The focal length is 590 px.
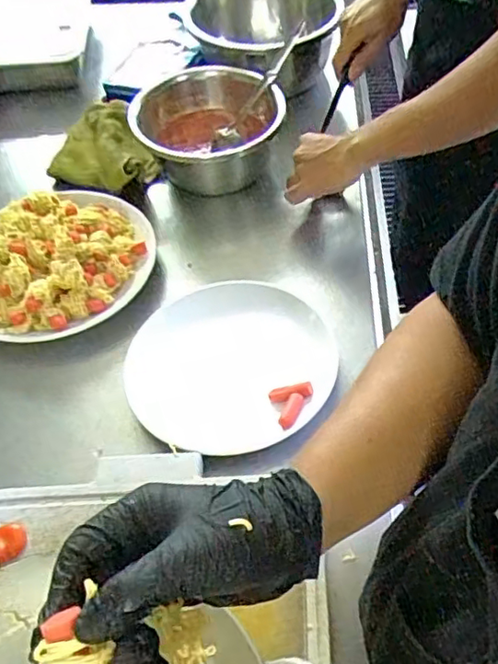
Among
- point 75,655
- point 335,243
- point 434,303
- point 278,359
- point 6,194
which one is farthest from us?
point 6,194

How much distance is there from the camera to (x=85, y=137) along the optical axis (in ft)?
3.15

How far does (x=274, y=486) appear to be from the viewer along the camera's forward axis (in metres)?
0.30

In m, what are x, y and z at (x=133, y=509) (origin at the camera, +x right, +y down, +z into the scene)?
(-0.056, 0.088, 0.292)

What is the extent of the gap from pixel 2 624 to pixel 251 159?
61.3 cm

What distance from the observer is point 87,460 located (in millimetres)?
649

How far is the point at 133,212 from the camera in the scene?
2.779 feet

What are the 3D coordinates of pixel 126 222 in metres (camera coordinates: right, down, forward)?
(-0.159, -0.143, 0.833)

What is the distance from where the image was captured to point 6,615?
499 millimetres

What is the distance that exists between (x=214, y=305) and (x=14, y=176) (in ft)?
1.59

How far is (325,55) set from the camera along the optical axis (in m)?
0.93

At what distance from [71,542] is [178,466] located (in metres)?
0.31

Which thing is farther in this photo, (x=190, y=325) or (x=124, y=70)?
(x=124, y=70)

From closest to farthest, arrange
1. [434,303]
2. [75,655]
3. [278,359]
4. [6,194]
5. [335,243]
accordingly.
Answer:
1. [75,655]
2. [434,303]
3. [278,359]
4. [335,243]
5. [6,194]

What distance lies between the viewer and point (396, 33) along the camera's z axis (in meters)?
0.83

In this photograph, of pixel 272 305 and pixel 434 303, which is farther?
pixel 272 305

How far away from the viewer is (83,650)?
25.1 cm

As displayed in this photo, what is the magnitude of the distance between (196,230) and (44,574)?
1.619 feet

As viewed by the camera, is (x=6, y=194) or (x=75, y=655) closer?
(x=75, y=655)

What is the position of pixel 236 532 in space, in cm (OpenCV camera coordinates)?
(-0.6, 9.4, 27.2)

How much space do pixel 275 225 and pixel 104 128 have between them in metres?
0.33

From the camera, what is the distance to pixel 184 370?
2.190 ft

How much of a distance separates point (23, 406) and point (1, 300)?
13.2 centimetres
